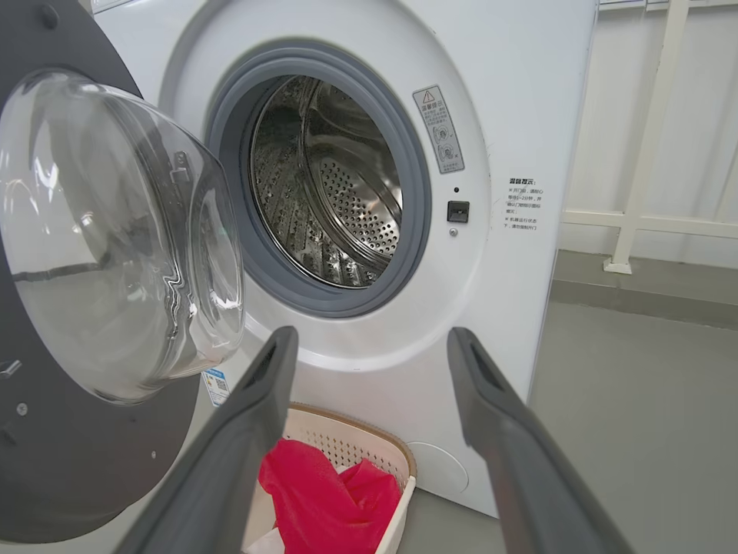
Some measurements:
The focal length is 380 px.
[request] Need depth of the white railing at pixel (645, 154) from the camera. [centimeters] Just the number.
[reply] 107.9
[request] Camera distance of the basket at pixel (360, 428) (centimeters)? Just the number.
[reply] 57.6
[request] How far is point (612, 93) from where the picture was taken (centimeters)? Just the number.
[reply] 115.6
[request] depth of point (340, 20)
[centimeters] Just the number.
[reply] 39.3
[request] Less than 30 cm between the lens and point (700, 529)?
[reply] no
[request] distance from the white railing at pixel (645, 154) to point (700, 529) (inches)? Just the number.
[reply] 37.3
